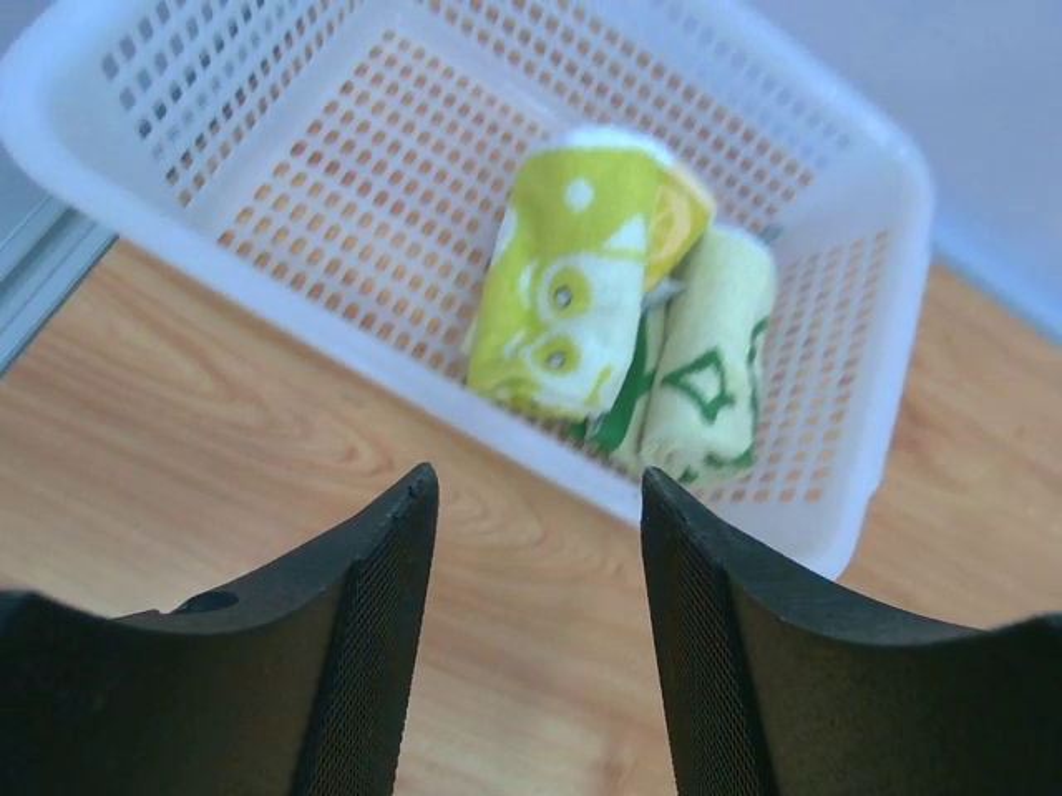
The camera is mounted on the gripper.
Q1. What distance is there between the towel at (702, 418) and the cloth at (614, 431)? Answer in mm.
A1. Just about 43 millimeters.

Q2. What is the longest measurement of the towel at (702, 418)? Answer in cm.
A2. I'd guess 13.5 centimeters.

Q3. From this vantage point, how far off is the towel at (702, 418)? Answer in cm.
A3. I'd say 30.0 centimeters.

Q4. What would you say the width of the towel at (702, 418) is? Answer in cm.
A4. 5.1 centimeters or so.

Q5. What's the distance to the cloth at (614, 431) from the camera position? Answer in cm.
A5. Looks like 31.8 centimeters.

